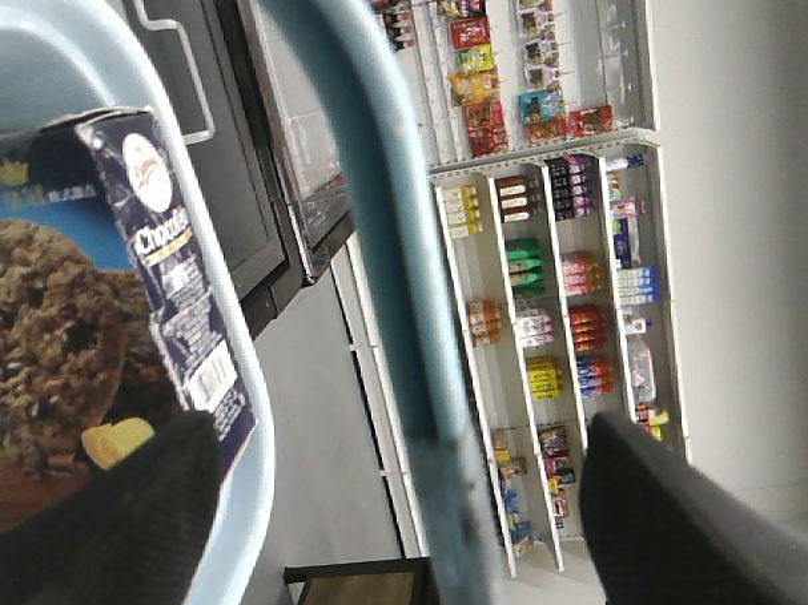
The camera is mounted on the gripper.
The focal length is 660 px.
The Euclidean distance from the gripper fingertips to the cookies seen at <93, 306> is 13.6 centimeters.
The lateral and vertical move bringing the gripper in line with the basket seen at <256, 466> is 6.2 centimeters left and 9.8 centimeters down.
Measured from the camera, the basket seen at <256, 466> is 27.6 centimeters away.
